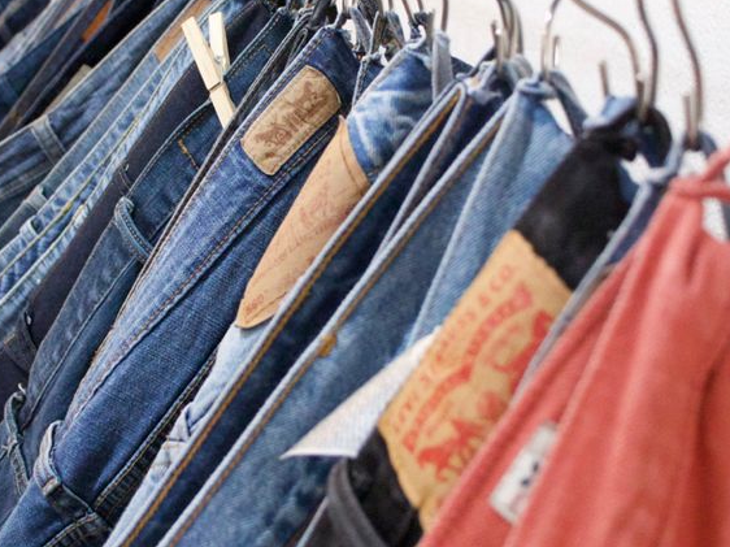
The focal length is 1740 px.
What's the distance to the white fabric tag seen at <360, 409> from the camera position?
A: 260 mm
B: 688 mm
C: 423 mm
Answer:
B: 688 mm
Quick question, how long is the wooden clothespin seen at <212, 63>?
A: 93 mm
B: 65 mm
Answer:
B: 65 mm
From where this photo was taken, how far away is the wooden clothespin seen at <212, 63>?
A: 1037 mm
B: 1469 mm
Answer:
A: 1037 mm
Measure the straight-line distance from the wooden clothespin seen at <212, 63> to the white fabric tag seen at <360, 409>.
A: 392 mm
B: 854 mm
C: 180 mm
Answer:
A: 392 mm
